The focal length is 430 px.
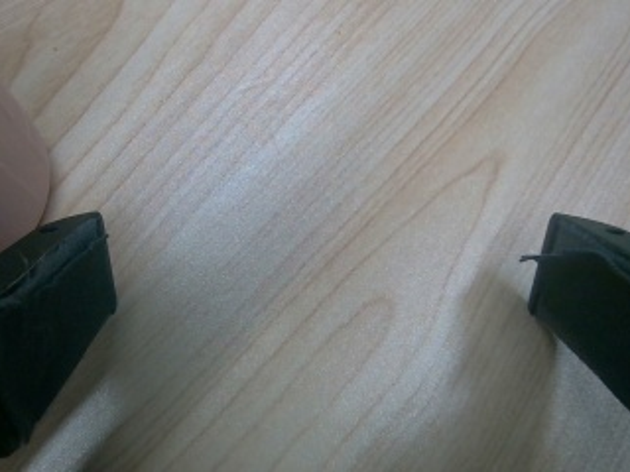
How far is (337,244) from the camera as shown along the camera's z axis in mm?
102

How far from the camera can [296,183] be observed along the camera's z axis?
0.107 metres

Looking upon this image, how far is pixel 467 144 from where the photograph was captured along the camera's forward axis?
0.377 feet

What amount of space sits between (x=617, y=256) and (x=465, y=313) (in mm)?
33

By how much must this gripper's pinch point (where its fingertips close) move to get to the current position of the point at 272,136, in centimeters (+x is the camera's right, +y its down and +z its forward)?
(-1.4, -2.8, 0.0)

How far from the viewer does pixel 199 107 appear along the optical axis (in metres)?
0.115

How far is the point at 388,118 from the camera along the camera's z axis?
0.382 ft

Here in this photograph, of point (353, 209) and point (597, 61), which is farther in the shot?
point (597, 61)

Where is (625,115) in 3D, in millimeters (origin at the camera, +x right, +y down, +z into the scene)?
(85, -33, 122)

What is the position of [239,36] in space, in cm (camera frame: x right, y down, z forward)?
(-2.3, -5.9, 12.5)

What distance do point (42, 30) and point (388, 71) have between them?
0.340ft

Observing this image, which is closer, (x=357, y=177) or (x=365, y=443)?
(x=365, y=443)

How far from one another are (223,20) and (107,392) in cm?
10.7

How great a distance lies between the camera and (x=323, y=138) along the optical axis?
113mm

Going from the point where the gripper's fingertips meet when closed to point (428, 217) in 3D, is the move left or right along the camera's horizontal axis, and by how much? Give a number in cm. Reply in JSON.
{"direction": "right", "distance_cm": 2.4}

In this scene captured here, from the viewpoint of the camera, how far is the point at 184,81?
118 millimetres

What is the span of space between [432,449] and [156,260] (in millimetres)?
71

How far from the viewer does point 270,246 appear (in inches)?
3.95

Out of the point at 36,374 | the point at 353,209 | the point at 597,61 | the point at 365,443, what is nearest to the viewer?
the point at 36,374

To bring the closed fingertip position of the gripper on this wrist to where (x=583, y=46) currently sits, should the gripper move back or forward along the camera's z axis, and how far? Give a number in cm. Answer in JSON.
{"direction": "forward", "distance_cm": 1.9}

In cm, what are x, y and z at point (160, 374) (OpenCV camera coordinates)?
(-3.2, 2.9, 8.8)

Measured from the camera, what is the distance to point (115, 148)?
4.26 inches

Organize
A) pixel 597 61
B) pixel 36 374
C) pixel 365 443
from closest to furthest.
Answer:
pixel 36 374, pixel 365 443, pixel 597 61

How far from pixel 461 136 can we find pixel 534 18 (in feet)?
0.173

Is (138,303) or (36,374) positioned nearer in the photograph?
(36,374)

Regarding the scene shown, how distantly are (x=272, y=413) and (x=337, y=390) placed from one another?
0.56 inches

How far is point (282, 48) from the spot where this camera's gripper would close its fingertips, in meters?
0.060
